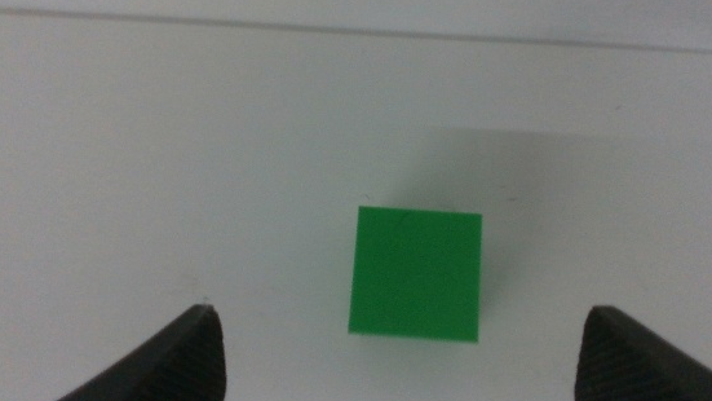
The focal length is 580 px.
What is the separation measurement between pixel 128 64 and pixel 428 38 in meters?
0.160

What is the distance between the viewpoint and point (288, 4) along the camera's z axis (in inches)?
12.37

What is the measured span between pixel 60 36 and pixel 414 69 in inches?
7.41

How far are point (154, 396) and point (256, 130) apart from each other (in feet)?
0.750

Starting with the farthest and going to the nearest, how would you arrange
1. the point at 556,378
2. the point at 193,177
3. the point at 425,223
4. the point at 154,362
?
the point at 193,177, the point at 556,378, the point at 425,223, the point at 154,362

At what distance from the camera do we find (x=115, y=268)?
11.55 inches

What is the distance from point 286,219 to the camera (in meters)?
0.295

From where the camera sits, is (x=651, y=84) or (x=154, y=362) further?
(x=651, y=84)

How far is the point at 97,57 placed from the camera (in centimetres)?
31.2

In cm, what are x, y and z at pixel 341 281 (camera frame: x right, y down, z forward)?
(-0.7, 4.0, 28.7)

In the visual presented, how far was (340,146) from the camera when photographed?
0.301 meters

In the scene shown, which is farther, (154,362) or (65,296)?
(65,296)

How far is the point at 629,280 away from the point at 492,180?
80 mm

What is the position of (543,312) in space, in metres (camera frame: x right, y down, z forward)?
(0.089, 0.053, 0.279)

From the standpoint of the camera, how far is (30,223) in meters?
0.298

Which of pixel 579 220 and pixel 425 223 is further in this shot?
pixel 579 220

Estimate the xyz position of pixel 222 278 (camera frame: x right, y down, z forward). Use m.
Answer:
(-0.066, 0.039, 0.291)

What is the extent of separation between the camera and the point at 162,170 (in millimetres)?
303

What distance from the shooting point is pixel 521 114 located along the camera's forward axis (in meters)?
0.299

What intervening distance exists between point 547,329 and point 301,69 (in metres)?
0.180

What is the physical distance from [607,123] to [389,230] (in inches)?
5.44

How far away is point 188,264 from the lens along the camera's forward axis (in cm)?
29.3

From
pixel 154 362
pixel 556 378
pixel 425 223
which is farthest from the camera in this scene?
pixel 556 378
